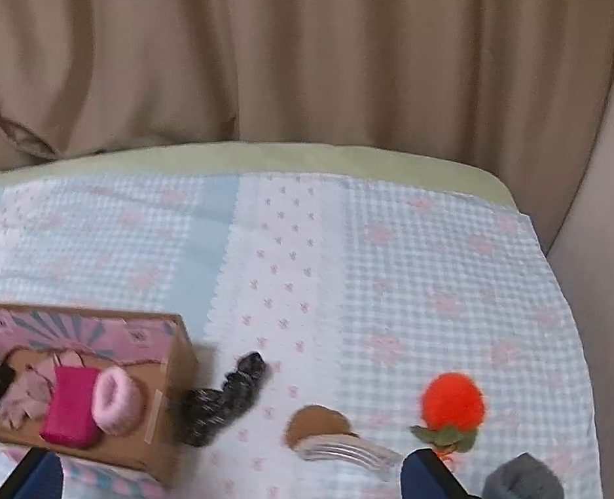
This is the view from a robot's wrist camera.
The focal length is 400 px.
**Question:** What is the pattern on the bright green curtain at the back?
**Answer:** The curtain is plain brown, not green.

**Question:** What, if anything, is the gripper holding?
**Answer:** Nothing

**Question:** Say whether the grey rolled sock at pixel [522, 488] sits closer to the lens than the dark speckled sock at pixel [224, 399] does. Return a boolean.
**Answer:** true

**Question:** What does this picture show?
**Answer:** An open cardboard box with pink items inside and several small soft objects lie on a patterned, pale blue and white cloth in front of a brown curtain.

